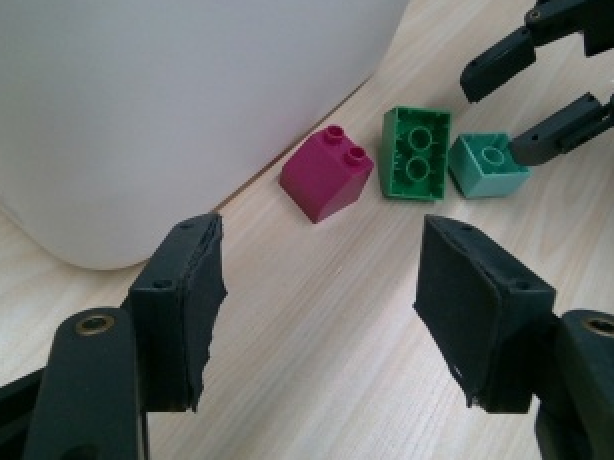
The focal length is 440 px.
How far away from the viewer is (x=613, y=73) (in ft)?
1.189

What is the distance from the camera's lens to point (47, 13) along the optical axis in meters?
0.086

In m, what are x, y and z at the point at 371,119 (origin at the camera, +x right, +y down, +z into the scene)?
(0.040, -0.070, 0.276)

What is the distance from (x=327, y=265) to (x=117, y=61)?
0.439 ft

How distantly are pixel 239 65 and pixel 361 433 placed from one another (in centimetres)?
14.7

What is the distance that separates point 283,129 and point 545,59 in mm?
261

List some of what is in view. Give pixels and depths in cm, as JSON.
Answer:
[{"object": "mint brick", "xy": [489, 167], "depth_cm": 24.4}]

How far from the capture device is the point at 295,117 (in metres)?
0.220

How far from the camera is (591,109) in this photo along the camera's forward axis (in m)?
0.199

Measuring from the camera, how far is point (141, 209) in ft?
0.515

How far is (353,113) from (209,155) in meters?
0.133

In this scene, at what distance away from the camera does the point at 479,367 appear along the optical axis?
80 millimetres

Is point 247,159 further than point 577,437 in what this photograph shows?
Yes

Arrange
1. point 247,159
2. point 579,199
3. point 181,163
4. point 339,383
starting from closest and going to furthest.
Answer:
point 181,163
point 339,383
point 247,159
point 579,199

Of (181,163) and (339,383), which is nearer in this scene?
(181,163)

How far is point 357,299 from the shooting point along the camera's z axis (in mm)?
205

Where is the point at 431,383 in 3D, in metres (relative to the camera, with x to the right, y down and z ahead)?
(0.053, 0.066, 0.189)

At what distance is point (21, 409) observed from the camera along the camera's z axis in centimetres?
6.3
